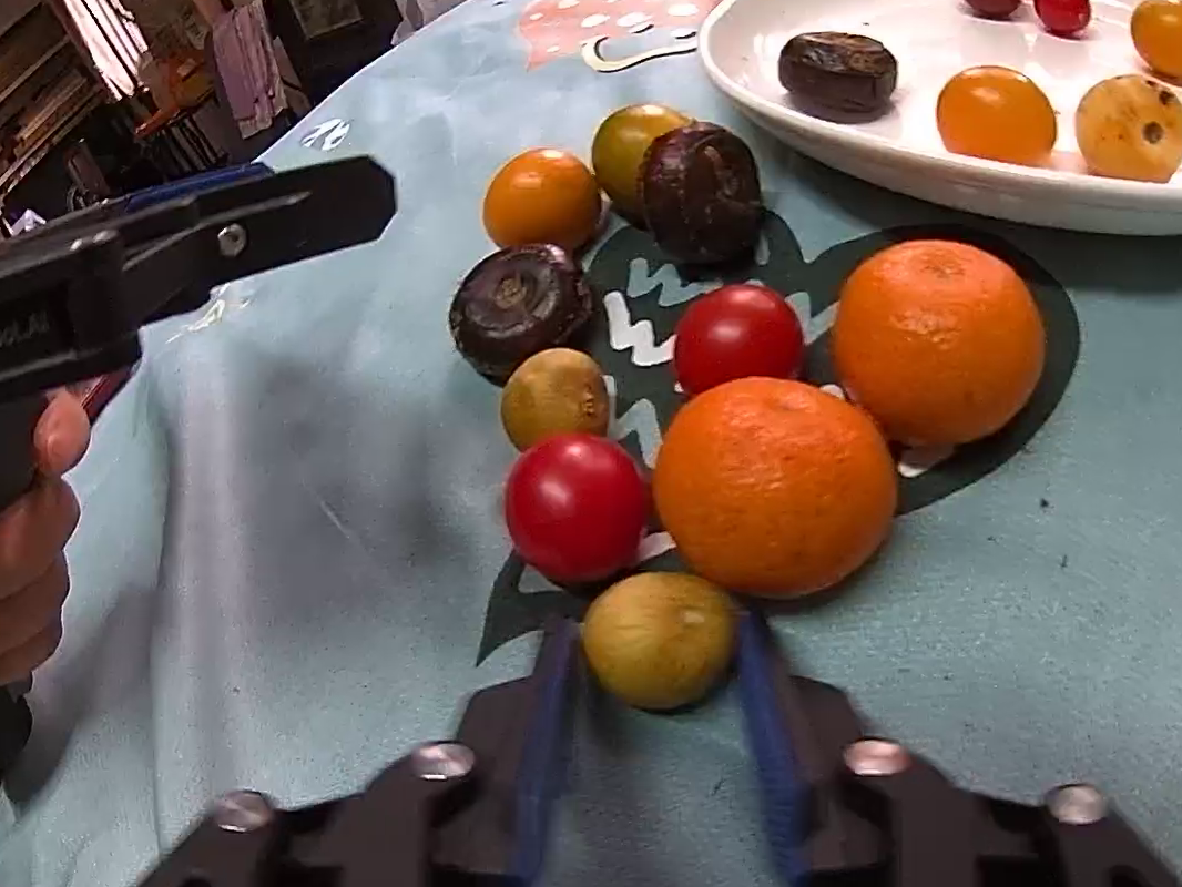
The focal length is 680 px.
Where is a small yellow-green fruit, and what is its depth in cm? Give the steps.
Pixel: (656, 640)
Edges: (582, 641), (736, 641)
Size in pixels = 736 - 582 = 154 px
True size ≈ 2.7 cm
Depth = focal length * true size / size in pixels = 680 * 2.7 / 154 = 11.9 cm
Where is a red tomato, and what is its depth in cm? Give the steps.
Pixel: (576, 505)
Edges: (577, 432), (577, 585)
Size in pixels = 585 - 432 = 153 px
True size ≈ 3.1 cm
Depth = focal length * true size / size in pixels = 680 * 3.1 / 153 = 13.8 cm
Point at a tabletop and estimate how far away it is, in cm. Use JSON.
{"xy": [1167, 733], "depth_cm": 8.9}
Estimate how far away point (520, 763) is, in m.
0.082
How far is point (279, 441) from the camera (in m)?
0.205
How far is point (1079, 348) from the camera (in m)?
0.144
